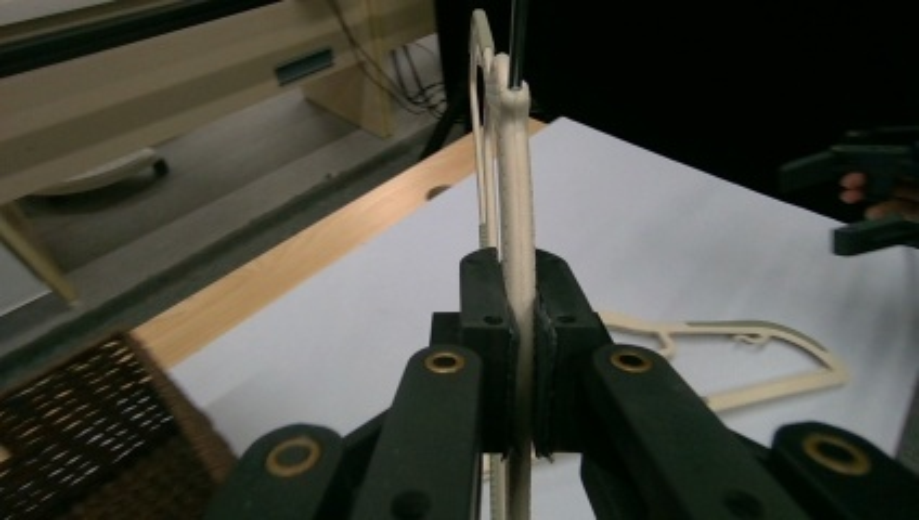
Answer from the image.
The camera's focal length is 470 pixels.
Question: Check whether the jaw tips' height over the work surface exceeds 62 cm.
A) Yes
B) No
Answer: B

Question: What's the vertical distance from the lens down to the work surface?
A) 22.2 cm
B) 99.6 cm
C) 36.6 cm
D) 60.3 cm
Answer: C

